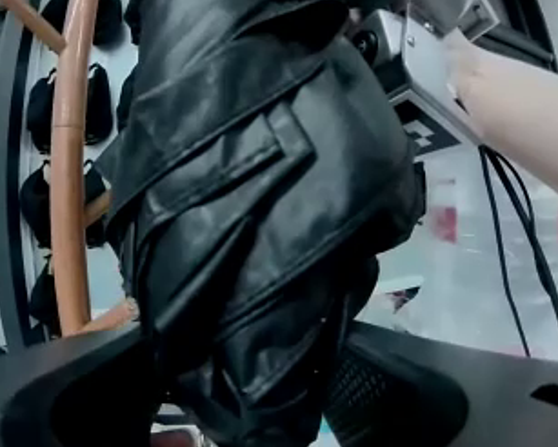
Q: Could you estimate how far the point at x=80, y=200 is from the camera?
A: approx. 8.4 inches
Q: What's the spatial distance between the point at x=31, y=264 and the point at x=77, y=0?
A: approx. 34.8 inches
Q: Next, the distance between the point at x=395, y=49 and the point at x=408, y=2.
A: approx. 1.3 inches
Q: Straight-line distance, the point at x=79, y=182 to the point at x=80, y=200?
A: approx. 0.7 inches
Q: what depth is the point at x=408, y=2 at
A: approx. 4.0 inches
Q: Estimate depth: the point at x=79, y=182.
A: approx. 8.3 inches
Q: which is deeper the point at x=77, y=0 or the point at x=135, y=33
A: the point at x=135, y=33
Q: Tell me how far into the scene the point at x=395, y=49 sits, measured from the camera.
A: approx. 3.9 inches
